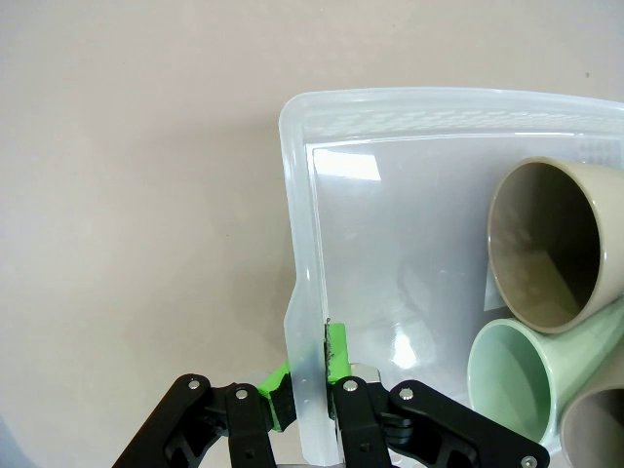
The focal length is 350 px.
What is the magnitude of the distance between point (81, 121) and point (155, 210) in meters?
0.092

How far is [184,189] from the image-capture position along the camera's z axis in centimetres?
22.0

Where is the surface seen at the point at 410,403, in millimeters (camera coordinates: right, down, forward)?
(30, 49, 95)

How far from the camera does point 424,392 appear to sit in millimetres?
98

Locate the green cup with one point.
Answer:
[526, 375]

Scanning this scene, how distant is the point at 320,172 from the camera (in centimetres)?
17.7

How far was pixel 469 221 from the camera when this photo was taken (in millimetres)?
190

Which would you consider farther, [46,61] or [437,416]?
[46,61]

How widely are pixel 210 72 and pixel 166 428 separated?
199mm

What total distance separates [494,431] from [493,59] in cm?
21.5

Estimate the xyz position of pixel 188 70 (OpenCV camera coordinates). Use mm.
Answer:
(-79, -109, 201)

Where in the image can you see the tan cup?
(541, 258)

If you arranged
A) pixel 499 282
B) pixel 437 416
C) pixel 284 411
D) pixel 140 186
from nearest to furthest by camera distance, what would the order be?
pixel 437 416 → pixel 284 411 → pixel 499 282 → pixel 140 186

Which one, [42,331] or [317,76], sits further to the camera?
[42,331]

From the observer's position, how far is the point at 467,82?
0.195 meters

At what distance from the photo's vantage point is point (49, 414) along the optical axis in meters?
0.280

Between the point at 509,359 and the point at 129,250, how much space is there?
0.850ft

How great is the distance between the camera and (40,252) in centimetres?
23.7

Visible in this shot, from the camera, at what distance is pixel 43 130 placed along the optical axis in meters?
0.212
